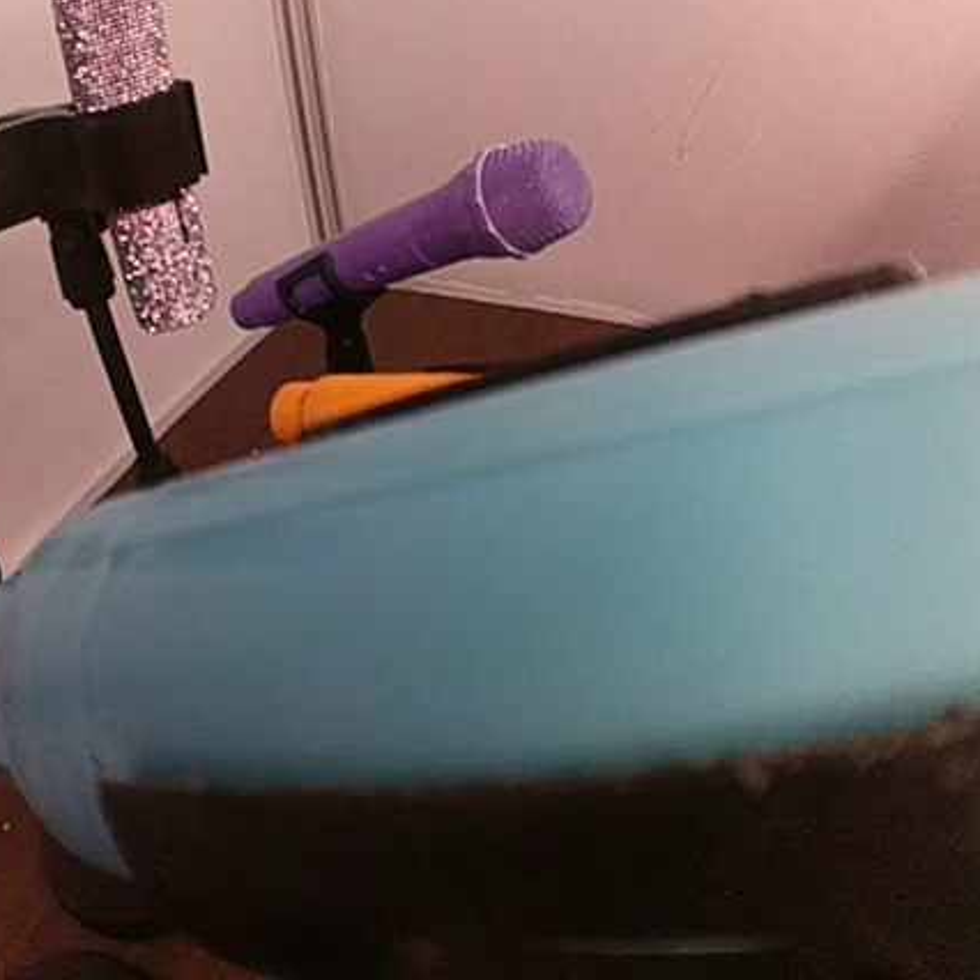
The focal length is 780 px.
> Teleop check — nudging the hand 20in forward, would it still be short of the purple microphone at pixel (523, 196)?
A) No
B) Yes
A)
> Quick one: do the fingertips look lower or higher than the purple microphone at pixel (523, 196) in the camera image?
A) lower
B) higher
A)
